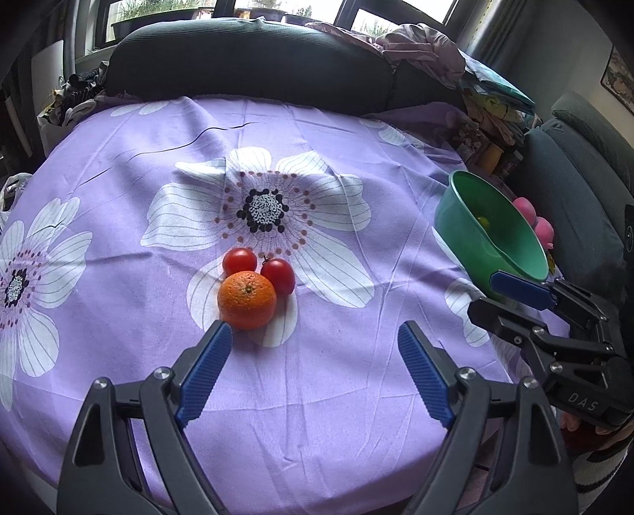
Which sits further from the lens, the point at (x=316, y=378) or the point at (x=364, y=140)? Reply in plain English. Looking at the point at (x=364, y=140) and the point at (x=316, y=378), the one further back is the point at (x=364, y=140).
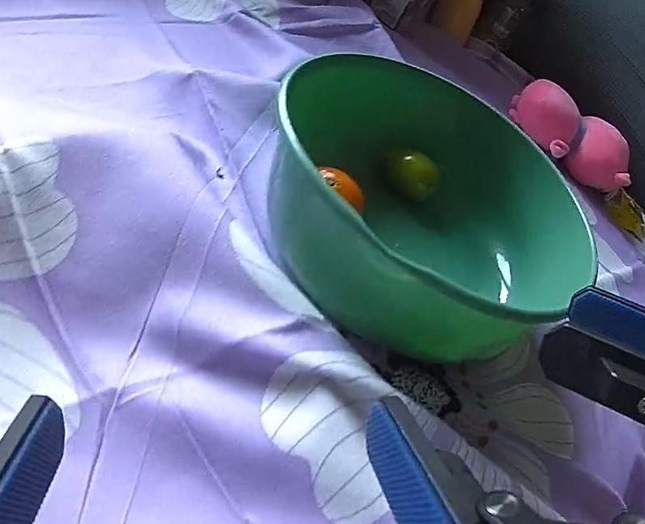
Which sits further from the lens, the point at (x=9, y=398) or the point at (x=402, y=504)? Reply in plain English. Looking at the point at (x=402, y=504) and the point at (x=9, y=398), the one further back is the point at (x=9, y=398).
